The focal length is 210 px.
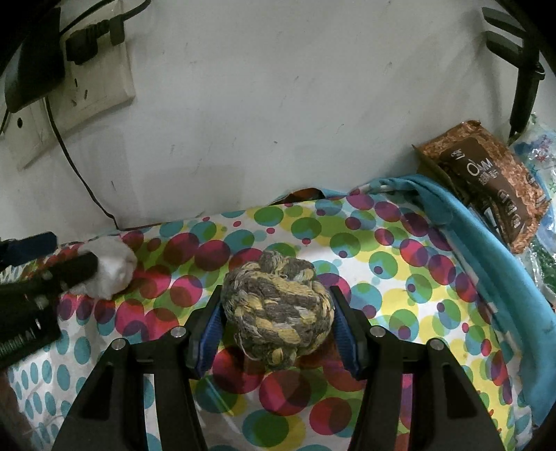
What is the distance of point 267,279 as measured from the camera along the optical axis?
0.081 m

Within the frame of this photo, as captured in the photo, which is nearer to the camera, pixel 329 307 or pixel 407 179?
pixel 329 307

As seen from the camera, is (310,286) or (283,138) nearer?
(310,286)

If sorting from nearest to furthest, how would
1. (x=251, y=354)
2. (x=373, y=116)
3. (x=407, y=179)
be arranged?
(x=251, y=354)
(x=373, y=116)
(x=407, y=179)

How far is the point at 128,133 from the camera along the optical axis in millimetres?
115

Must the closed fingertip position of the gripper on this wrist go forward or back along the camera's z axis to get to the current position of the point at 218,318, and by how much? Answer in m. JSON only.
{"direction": "back", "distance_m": 0.039}

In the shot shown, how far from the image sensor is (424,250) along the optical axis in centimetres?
14.7

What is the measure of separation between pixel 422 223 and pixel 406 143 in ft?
0.258

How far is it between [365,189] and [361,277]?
9.8 centimetres

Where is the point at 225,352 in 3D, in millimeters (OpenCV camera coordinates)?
(-30, 67, 107)

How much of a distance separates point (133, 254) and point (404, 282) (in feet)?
0.646

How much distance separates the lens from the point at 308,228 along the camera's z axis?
16.7cm

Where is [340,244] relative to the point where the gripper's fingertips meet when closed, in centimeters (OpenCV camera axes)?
(4.6, -3.0, 2.6)

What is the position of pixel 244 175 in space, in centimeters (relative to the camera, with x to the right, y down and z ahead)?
(-2.6, -4.9, 16.8)

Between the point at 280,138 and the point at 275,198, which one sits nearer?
the point at 280,138

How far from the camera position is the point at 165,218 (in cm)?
18.1

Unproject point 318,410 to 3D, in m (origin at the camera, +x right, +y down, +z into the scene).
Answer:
(0.022, 0.093, 0.084)

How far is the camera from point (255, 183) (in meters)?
0.175

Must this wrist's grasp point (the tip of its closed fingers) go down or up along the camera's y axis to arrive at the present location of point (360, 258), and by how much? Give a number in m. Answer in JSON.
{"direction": "up", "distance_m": 0.020}

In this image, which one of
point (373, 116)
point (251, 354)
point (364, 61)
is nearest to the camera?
point (251, 354)

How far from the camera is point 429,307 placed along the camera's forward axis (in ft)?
0.378

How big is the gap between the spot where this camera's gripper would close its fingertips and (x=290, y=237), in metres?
0.049

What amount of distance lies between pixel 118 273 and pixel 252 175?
0.129m

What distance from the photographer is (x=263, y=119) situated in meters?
0.136

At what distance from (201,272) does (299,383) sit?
0.098 meters

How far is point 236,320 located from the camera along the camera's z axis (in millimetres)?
79

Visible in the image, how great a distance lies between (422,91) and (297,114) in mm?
122
